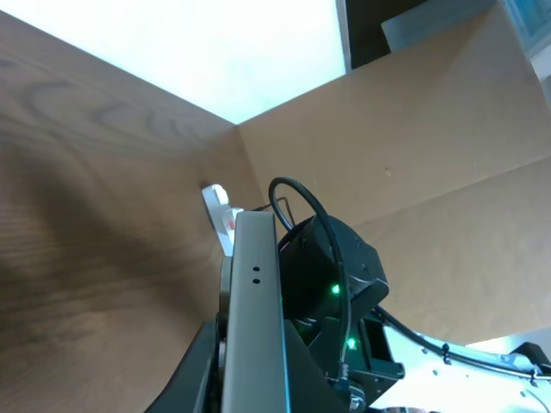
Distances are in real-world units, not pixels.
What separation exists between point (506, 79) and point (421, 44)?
22.9 cm

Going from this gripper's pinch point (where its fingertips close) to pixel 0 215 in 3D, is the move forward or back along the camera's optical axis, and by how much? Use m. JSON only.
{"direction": "forward", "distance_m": 0.207}

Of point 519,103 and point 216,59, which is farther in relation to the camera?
point 519,103

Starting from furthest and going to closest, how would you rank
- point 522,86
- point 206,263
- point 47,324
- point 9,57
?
point 522,86
point 206,263
point 9,57
point 47,324

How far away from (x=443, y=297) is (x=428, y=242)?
153mm

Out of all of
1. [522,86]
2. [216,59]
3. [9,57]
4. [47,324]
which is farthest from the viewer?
[522,86]

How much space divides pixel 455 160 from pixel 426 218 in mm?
170

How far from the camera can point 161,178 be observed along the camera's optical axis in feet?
1.93

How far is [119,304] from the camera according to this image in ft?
1.31

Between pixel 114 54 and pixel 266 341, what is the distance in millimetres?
589

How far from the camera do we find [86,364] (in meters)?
0.33

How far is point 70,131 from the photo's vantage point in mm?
422

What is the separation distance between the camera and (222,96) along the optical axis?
891mm

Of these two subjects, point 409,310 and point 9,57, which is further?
point 409,310

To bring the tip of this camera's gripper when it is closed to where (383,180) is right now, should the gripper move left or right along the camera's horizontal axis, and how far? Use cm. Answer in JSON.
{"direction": "right", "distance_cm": 30.4}

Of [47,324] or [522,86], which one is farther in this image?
[522,86]

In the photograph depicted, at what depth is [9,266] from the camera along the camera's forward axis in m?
0.29

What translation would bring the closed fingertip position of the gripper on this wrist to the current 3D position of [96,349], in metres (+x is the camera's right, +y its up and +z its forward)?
(-0.166, -0.103, 0.253)

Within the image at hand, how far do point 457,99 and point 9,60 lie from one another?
38.48 inches

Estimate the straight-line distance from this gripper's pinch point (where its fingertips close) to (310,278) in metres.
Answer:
0.14

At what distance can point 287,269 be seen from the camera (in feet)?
0.81

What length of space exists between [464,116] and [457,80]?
95 millimetres

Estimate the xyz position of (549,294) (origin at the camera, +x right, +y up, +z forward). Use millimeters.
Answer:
(686, -220, 954)

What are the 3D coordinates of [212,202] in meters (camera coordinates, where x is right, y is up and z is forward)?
(-0.121, 0.008, 0.717)

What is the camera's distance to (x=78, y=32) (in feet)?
1.54

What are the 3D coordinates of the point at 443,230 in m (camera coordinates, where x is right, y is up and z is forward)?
(0.449, -0.063, 1.013)

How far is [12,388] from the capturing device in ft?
0.86
